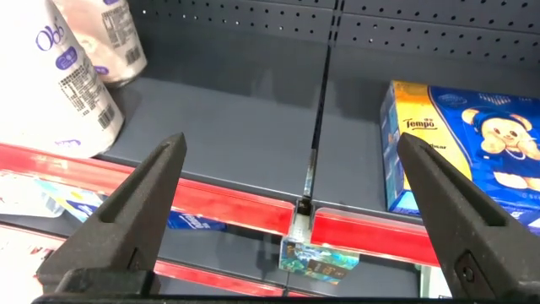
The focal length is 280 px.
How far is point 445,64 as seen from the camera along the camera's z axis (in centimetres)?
43.4

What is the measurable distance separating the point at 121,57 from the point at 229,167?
0.633ft

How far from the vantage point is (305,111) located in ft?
1.186

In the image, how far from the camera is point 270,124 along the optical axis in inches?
13.62

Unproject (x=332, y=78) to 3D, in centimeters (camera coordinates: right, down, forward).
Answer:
(9.2, -10.8, 40.7)

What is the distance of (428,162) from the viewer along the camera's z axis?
0.336 feet

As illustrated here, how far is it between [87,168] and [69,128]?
0.058 m

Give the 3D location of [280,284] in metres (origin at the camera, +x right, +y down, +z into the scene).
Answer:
(0.024, 0.298, 0.628)

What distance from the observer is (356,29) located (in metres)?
0.440

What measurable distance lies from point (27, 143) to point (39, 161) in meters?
0.025

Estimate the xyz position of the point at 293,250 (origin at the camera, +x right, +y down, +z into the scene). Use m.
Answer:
(0.043, 0.180, 0.508)

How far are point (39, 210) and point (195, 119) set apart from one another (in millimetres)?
624

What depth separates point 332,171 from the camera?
12.05 inches

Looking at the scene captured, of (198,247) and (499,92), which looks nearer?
(499,92)

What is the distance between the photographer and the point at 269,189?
0.949 feet

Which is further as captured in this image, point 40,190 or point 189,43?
point 40,190

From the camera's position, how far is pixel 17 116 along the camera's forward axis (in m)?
0.252

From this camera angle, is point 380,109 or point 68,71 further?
point 380,109

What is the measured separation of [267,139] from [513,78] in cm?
38.9

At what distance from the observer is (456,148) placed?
0.862ft

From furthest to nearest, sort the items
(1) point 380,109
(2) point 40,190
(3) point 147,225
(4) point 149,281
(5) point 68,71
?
1. (2) point 40,190
2. (1) point 380,109
3. (5) point 68,71
4. (3) point 147,225
5. (4) point 149,281

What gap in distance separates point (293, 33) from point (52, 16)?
1.107ft

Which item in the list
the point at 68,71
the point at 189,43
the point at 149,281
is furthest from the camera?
the point at 189,43
